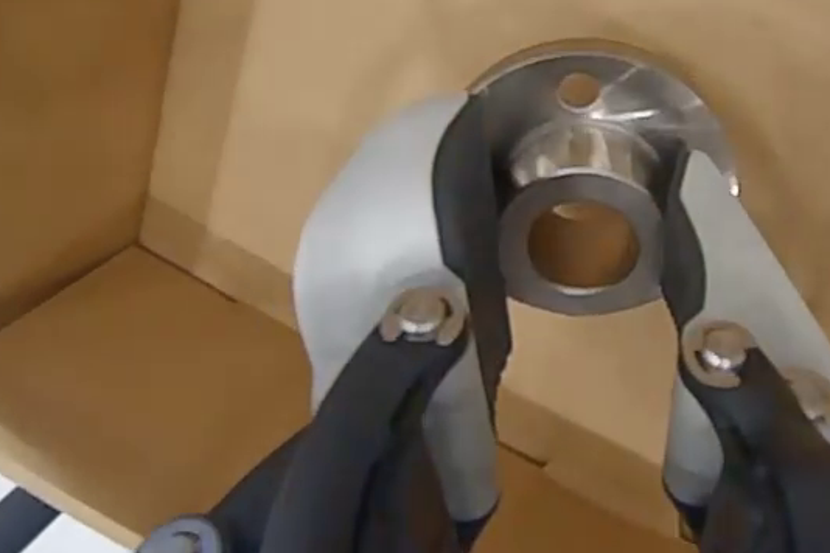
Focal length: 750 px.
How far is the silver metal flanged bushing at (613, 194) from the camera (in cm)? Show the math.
True size ≈ 4.8 cm
Endpoints: (589, 42), (632, 306)
Size in the image = √((632 − 589)² + (306 − 42)²) = 267 px
Distance from the camera = focal length × true size / size in the image = 750 × 4.8 / 267 = 13.5 cm
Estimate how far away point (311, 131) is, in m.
0.169
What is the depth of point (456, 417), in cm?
9.4
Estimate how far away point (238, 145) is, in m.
0.174
